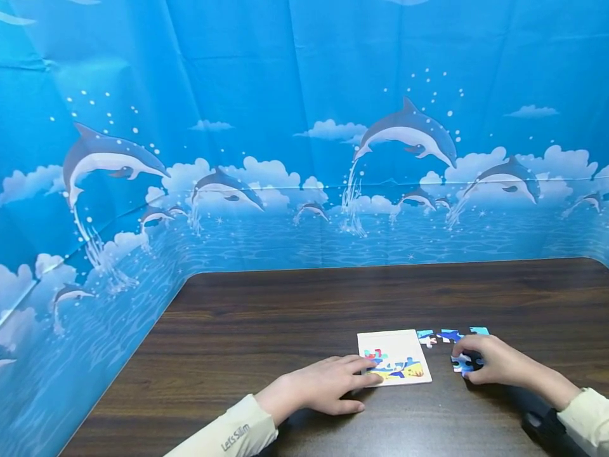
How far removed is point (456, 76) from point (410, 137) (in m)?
0.129

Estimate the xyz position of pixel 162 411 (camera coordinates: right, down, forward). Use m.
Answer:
(-0.219, 0.318, 0.498)

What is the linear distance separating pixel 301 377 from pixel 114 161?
53.0 centimetres

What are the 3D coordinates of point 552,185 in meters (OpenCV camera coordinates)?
(0.500, -0.098, 0.553)

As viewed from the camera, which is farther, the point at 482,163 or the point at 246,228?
the point at 246,228

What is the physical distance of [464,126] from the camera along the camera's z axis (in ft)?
1.703

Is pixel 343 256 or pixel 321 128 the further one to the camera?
pixel 343 256

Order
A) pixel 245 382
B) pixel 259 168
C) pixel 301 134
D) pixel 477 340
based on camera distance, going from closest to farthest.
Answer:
pixel 477 340 < pixel 245 382 < pixel 301 134 < pixel 259 168

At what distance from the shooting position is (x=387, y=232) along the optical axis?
26.66 inches

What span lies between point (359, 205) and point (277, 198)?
0.179 meters

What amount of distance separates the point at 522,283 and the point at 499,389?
28.4cm

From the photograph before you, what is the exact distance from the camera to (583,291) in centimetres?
54.3

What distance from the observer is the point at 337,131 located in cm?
56.2

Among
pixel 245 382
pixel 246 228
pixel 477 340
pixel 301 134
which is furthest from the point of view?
pixel 246 228

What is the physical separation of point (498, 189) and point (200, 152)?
612 millimetres

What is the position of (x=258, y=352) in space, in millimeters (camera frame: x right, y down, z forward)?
(-83, 252, 561)

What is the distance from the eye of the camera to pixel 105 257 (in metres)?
0.583

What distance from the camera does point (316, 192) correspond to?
0.637m

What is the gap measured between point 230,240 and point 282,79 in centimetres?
41.1

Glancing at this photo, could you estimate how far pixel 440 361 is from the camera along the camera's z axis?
48.0 centimetres

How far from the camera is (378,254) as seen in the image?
716mm

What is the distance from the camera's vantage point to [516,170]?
1.799 ft

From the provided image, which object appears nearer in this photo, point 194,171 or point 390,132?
point 390,132
